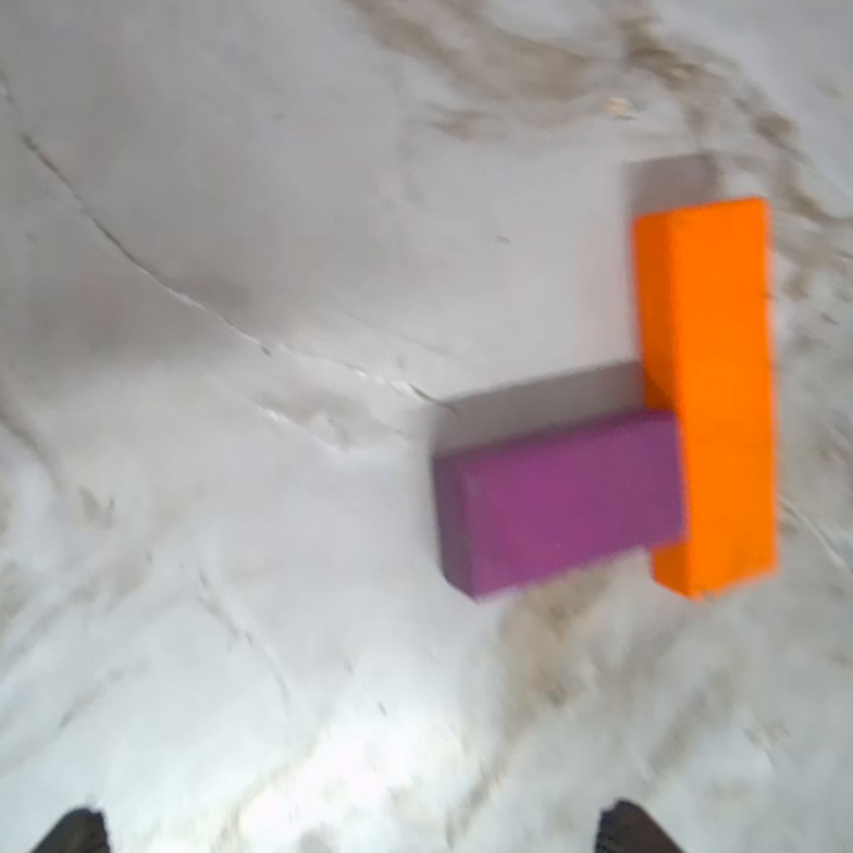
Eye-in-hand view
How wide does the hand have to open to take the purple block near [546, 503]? Approximately 2.8 cm
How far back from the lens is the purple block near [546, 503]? Approximately 15.3 cm
